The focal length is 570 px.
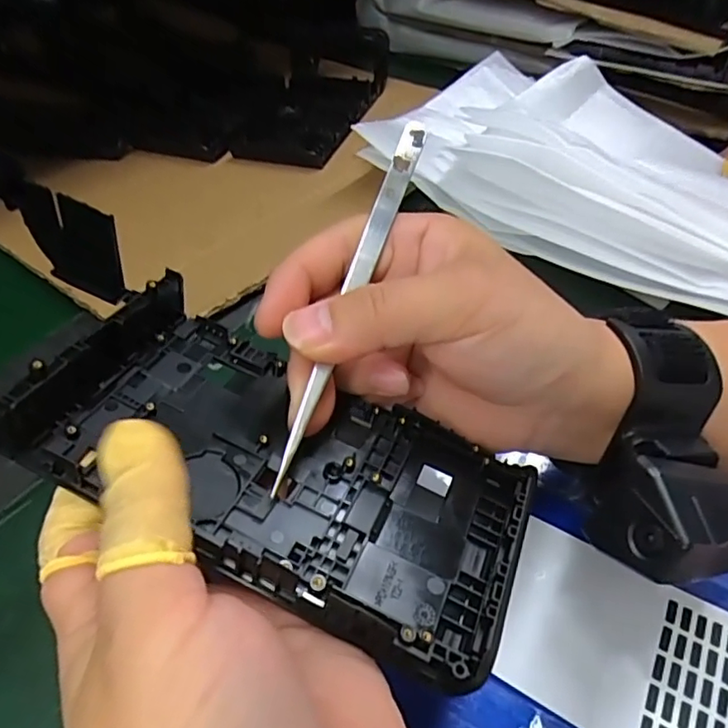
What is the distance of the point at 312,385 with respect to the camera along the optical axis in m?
0.172

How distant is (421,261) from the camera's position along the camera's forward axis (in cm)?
18.4

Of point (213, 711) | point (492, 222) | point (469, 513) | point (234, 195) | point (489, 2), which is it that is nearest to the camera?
point (213, 711)

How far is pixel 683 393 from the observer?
19.2cm

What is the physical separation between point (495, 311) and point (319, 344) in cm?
5.2

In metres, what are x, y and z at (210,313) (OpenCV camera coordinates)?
(-0.089, -0.030, 0.329)

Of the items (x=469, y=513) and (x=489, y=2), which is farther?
(x=489, y=2)

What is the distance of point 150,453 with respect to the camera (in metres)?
0.135

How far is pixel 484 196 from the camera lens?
14.67 inches

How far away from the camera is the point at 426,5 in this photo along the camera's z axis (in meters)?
0.620

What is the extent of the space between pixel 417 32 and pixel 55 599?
689 millimetres

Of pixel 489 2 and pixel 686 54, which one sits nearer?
pixel 686 54

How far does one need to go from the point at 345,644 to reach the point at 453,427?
0.265 feet

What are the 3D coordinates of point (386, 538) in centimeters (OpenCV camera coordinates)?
(0.7, 5.1, 16.6)

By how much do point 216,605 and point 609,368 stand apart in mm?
139

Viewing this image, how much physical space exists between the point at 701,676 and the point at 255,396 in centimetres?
18.4

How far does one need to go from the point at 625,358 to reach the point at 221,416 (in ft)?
0.448

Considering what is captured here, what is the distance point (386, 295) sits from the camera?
0.162 meters

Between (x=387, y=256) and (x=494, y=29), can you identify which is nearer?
(x=387, y=256)

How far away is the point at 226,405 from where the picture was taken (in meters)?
0.189

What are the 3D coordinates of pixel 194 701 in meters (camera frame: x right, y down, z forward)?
(-0.030, 0.060, 0.100)

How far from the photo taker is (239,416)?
187mm

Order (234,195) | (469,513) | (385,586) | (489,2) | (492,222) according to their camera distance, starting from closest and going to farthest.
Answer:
1. (385,586)
2. (469,513)
3. (492,222)
4. (234,195)
5. (489,2)
